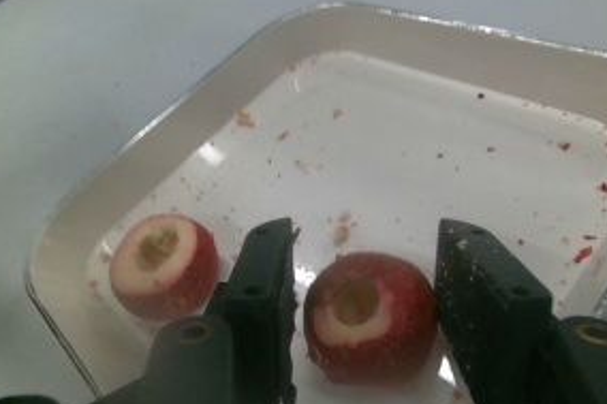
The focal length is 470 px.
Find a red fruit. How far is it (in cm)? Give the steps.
Position in the image: (370, 321)
Endpoints: (304, 319), (434, 319)
Span in pixels = 434 - 304 = 130 px
True span ≈ 2.4 cm
Depth = focal length * true span / span in pixels = 470 * 2.4 / 130 = 8.7 cm
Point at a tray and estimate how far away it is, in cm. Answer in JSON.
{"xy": [383, 120], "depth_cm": 15.7}
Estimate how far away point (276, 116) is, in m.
0.176
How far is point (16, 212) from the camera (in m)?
0.195
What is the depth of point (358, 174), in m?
0.146
